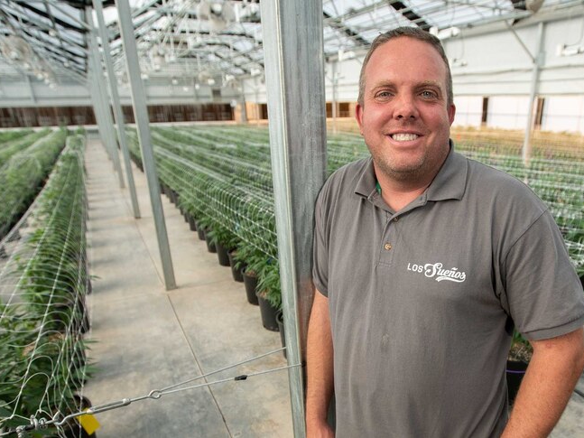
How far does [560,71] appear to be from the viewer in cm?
1073

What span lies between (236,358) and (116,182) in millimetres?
9677

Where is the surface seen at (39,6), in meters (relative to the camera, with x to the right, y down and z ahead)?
(-7.99, -6.71, 11.06)

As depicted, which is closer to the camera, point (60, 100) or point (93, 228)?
point (93, 228)

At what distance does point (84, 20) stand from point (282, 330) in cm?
1238

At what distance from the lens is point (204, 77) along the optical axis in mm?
13960

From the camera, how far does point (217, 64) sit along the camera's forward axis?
25.0 m

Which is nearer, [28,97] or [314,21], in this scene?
[314,21]

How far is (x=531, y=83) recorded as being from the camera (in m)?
11.4

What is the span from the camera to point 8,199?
5.50 metres

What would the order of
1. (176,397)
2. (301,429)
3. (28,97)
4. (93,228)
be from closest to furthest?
(301,429)
(176,397)
(93,228)
(28,97)

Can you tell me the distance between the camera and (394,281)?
993 mm

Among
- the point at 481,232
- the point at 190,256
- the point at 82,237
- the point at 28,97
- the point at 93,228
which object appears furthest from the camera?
the point at 28,97

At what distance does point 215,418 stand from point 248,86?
31.6 metres

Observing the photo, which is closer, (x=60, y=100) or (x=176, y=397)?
(x=176, y=397)

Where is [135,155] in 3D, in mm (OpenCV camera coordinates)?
(-6539, -2642, 14933)

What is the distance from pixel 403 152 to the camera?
3.18ft

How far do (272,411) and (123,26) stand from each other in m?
3.89

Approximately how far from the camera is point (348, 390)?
1138mm

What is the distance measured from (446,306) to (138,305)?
355 centimetres

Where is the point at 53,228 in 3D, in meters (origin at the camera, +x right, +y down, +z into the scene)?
(-2.37, 0.09, 3.49)

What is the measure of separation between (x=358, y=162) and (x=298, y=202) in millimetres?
235

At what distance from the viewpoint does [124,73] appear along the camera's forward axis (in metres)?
17.0
